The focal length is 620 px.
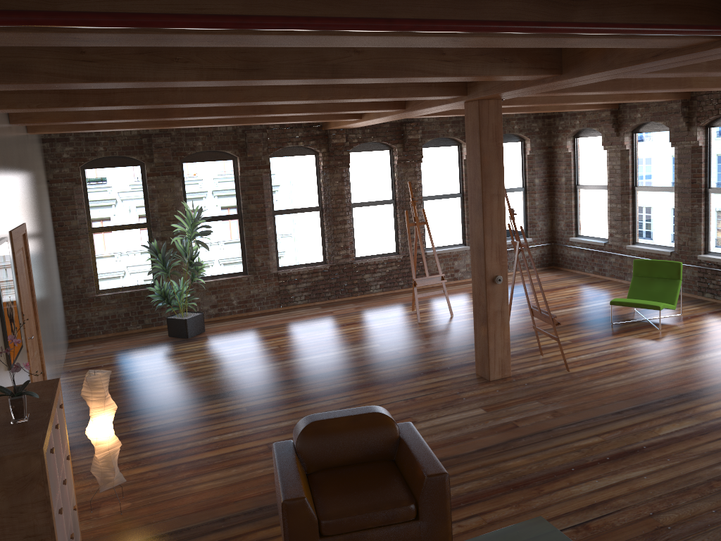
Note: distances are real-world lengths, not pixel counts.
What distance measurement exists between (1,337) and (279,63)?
2.86m

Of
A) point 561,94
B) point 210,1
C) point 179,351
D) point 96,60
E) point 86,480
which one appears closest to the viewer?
point 210,1

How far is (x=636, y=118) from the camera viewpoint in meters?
10.6

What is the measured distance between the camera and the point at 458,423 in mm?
5929

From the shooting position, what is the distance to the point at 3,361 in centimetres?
459

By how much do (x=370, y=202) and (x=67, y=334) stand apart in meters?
5.56

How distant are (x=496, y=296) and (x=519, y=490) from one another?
2.53 meters

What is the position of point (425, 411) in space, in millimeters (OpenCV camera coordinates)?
(654, 1701, 6267)

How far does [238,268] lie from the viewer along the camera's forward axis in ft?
35.5

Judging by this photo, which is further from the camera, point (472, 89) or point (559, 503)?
point (472, 89)

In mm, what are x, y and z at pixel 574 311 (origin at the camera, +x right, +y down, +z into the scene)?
(3306, 1072, 9651)

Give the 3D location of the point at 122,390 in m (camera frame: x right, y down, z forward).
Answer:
(-2.83, 1.78, 7.44)

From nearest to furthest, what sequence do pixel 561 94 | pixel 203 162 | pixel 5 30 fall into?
pixel 5 30 < pixel 561 94 < pixel 203 162

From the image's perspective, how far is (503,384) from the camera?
682 centimetres

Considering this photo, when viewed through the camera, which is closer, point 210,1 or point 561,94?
point 210,1

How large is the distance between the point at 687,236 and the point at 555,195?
10.6 feet

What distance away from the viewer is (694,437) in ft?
17.6

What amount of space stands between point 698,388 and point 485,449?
2.60 m

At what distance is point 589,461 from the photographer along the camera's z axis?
5.06 m

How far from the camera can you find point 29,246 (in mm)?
6681

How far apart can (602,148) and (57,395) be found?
34.3 ft

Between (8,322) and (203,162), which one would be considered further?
(203,162)

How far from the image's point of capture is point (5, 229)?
530 cm
